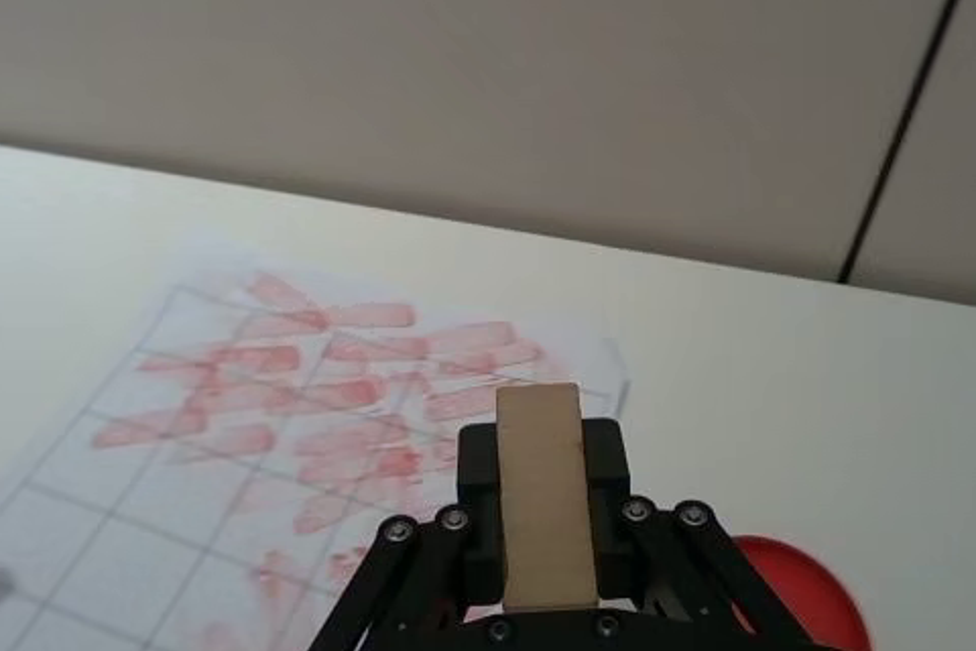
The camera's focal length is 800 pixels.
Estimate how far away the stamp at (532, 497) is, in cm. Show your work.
True size ≈ 1.6 cm
Edge pixels: (500, 499), (585, 495)
Size in pixels = √((585 − 500)² + (499 − 495)²) = 85 px
Depth = focal length × true size ÷ size in pixels = 800 × 1.6 ÷ 85 = 15.1 cm
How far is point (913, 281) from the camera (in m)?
0.347
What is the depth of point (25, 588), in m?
0.268
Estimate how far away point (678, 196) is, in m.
0.349
